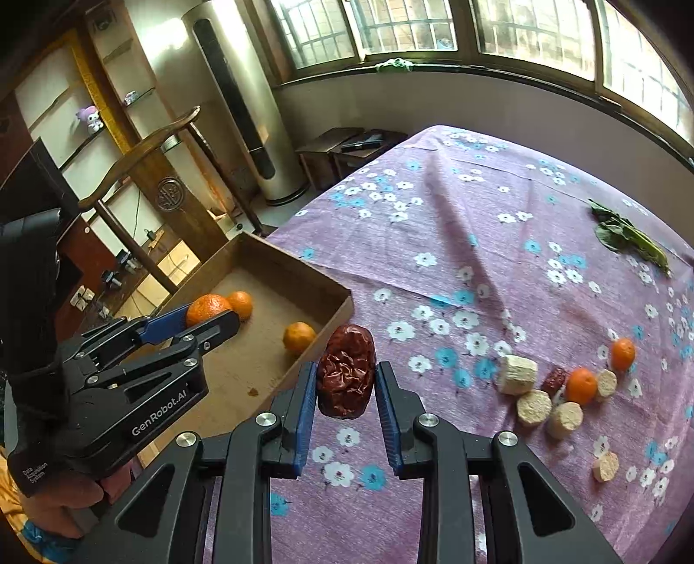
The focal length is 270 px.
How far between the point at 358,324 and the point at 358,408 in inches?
6.92

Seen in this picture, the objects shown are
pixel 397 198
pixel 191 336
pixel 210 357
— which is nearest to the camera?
pixel 191 336

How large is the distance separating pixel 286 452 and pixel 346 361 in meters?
0.05

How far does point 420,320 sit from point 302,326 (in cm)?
12.0

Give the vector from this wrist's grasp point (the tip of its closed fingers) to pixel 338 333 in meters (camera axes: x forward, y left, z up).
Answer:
(-0.005, 0.003, 0.020)

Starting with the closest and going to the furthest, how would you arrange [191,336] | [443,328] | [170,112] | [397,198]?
[191,336]
[443,328]
[397,198]
[170,112]

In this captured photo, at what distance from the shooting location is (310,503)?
0.603ft

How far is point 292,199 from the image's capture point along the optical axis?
1916mm

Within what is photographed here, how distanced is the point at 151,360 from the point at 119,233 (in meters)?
0.68

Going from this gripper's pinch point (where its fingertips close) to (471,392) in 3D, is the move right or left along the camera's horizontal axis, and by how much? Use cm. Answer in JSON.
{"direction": "right", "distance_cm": 11.4}

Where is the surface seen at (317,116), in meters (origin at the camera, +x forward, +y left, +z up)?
(1.479, 0.171, 1.232)

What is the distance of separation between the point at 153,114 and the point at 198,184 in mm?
678

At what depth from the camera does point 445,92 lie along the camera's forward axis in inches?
34.57

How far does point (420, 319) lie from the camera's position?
267 mm

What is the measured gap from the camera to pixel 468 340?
240 millimetres

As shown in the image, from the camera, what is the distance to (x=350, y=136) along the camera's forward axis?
130.4 cm

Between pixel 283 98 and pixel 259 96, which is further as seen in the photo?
pixel 283 98

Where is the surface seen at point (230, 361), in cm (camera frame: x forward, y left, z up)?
(28.1, 12.9, -7.1)

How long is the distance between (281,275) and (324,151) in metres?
1.19

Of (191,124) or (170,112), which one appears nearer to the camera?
(191,124)

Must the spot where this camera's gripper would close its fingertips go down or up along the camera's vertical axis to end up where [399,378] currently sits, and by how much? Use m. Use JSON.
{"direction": "down", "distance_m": 0.037}

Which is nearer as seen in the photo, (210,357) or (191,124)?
(210,357)

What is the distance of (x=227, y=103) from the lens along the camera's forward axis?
1.24 m

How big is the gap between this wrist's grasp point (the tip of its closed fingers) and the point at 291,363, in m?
0.15

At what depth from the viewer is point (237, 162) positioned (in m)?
1.78

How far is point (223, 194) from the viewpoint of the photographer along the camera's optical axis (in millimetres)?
1792

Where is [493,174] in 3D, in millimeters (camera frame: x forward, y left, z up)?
(383, -269, 223)
